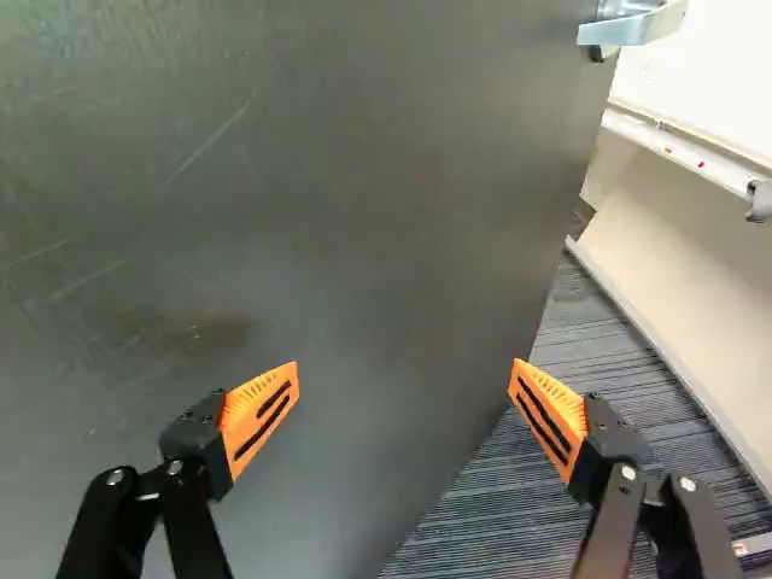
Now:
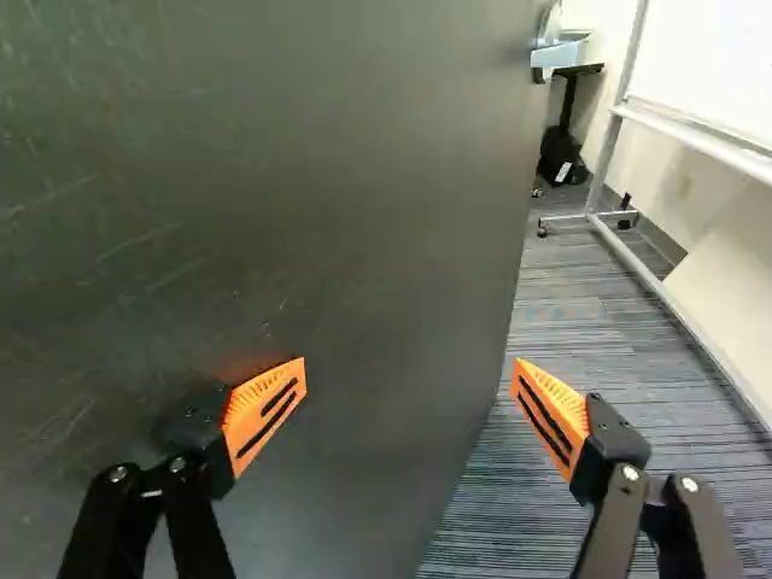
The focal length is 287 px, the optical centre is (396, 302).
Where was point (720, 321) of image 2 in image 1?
[620, 268]
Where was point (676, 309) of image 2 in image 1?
[586, 262]
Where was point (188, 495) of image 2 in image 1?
on the gripper
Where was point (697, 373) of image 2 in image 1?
[605, 314]
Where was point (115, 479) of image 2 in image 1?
on the gripper
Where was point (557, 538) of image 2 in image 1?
[492, 461]
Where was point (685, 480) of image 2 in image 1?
on the gripper
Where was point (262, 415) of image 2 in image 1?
on the gripper
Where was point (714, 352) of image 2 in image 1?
[616, 294]
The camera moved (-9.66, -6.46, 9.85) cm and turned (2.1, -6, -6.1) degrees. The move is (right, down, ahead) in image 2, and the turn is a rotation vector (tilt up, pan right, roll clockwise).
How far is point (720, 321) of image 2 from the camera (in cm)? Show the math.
Same point in image 1: (620, 268)
Lens distortion: too large to triangulate
Estimated depth ≈ 101.8 cm
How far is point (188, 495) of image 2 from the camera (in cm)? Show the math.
Same point in image 1: it moves with the camera, so can't triangulate
Estimated depth ≈ 9.4 cm
